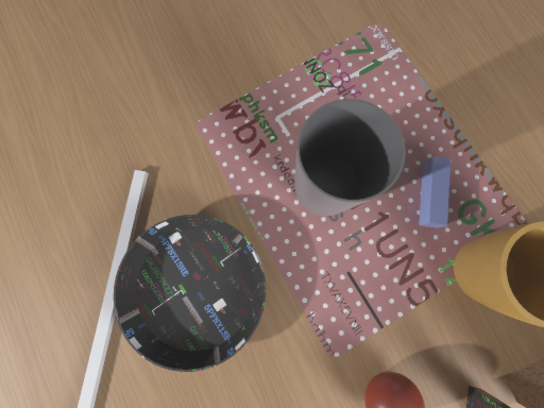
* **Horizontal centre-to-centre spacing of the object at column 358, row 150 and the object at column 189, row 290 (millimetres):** 158 mm
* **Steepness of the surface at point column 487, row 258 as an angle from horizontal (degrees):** 87 deg
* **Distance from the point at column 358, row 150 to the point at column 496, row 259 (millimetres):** 133 mm
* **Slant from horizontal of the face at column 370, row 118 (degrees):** 88 deg
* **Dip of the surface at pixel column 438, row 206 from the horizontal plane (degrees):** 0 deg
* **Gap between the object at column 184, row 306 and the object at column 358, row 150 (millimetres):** 60 mm
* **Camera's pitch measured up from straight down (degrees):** 9 deg
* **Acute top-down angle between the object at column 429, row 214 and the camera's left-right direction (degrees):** 82 deg
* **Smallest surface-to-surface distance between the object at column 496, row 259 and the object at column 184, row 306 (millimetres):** 171 mm
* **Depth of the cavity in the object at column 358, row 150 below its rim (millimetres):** 102 mm
